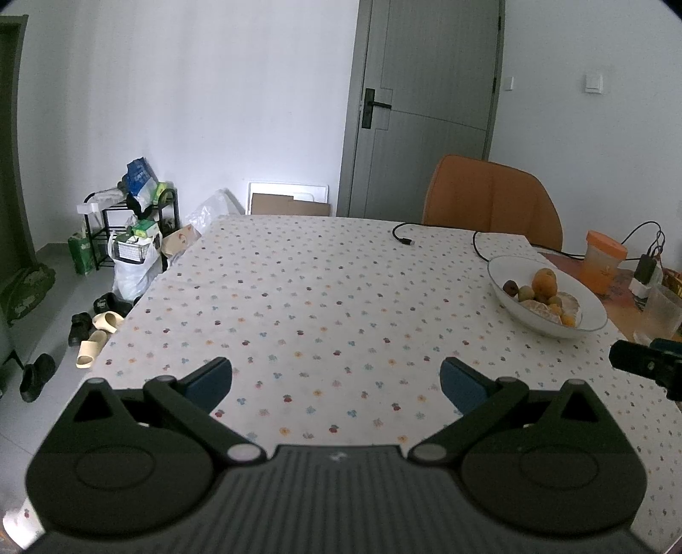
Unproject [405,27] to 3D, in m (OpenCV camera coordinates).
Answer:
(0.361, -1.415, 1.286)

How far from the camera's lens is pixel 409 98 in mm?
1500

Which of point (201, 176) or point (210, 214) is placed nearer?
point (210, 214)

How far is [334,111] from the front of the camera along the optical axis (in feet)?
5.071

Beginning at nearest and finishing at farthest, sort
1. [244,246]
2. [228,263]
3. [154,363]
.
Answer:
[154,363] < [228,263] < [244,246]

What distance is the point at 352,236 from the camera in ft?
1.824

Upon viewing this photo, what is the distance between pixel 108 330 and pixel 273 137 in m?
1.339

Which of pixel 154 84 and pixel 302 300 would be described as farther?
pixel 154 84

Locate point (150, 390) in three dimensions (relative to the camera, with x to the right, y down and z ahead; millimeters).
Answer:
(-57, 31, 79)

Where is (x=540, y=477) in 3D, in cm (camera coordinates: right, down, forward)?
(3.9, 3.7, 4.4)

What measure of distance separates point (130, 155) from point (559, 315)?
2.166 m

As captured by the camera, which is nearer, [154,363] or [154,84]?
[154,363]

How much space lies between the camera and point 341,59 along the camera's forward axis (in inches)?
54.87

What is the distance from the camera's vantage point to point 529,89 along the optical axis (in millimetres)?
1170

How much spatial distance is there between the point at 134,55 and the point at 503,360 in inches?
88.34

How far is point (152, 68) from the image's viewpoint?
129.2cm

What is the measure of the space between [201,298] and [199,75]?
66.69 inches

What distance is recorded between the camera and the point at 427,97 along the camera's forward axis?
1.497m

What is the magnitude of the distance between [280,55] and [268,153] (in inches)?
22.97

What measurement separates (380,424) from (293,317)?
154mm

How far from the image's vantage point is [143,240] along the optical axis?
1405 millimetres

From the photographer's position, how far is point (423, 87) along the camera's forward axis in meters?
1.466

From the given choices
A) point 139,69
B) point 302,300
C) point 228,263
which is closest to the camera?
point 302,300
